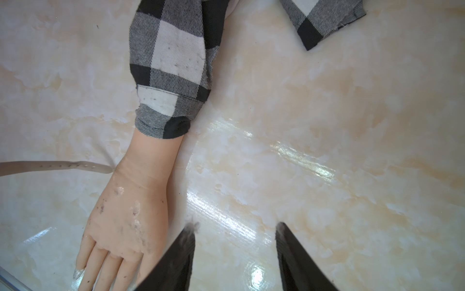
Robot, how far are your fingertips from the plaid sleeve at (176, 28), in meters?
The plaid sleeve at (176, 28) is 0.153 meters away.
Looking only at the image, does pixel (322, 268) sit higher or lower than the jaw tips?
In the image, pixel (322, 268) appears lower than the jaw tips.
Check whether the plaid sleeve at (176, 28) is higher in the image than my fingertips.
Yes.
